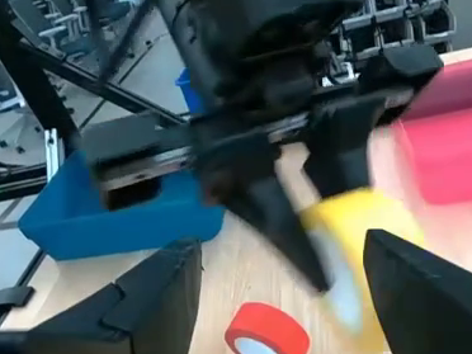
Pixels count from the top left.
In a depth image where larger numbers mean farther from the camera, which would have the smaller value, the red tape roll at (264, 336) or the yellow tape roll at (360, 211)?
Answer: the yellow tape roll
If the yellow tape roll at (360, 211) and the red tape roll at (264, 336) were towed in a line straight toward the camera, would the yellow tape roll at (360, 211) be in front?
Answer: yes
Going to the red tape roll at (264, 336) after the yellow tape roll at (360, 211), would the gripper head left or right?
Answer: left
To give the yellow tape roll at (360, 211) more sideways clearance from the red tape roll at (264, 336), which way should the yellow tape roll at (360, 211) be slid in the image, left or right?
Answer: right
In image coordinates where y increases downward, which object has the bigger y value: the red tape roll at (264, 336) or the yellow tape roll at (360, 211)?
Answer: the red tape roll
